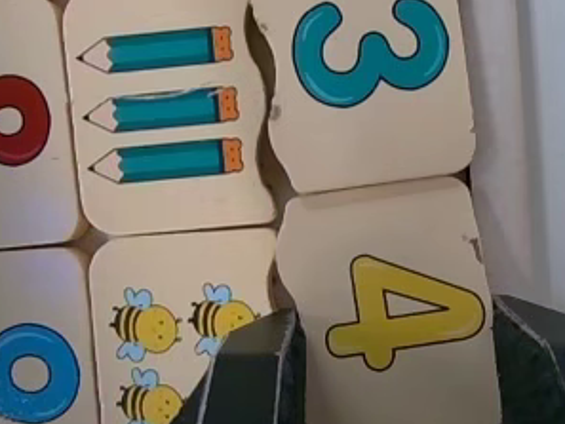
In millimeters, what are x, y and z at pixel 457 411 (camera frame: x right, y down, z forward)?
(23, 26, 95)

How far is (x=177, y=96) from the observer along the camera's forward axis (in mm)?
107

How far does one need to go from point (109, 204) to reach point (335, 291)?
0.115 ft

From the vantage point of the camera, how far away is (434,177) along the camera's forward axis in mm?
103

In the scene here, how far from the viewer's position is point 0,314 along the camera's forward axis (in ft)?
0.359

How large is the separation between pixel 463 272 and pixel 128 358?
0.049 meters

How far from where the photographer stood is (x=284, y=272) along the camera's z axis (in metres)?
0.101

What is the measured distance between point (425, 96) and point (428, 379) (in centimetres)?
3.9

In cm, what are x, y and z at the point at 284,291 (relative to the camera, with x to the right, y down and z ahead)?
(0.0, 1.2, 10.8)

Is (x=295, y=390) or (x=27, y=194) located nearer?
(x=295, y=390)

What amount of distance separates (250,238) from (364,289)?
19mm

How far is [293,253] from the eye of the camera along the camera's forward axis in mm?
101

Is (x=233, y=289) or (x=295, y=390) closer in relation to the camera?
(x=295, y=390)

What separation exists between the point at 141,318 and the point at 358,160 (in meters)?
0.038

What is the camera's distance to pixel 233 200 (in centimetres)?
10.7

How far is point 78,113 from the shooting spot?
10.9cm

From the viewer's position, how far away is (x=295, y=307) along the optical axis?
0.107 m

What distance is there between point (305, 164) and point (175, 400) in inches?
1.53

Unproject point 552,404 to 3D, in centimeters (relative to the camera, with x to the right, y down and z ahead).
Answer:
(2.8, 2.0, 7.4)

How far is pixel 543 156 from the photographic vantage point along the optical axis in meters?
0.106
